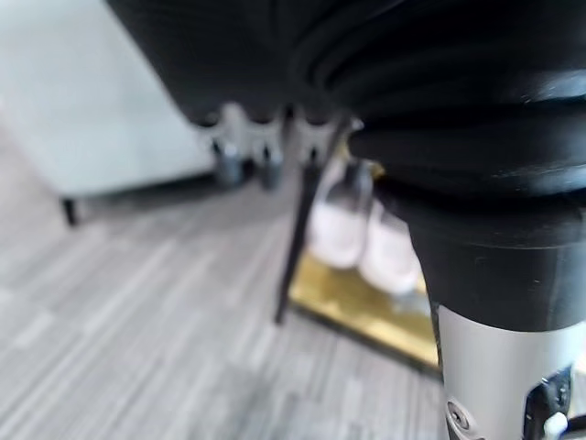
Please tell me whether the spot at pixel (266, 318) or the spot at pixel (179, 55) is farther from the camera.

the spot at pixel (266, 318)

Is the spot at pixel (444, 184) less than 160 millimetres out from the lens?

yes

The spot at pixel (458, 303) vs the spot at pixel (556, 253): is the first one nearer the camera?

no

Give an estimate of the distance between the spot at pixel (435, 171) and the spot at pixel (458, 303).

about 43 millimetres

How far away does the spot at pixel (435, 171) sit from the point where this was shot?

about 69 millimetres

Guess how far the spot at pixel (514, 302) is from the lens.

about 76 millimetres

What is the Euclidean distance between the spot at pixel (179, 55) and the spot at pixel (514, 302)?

about 112 millimetres

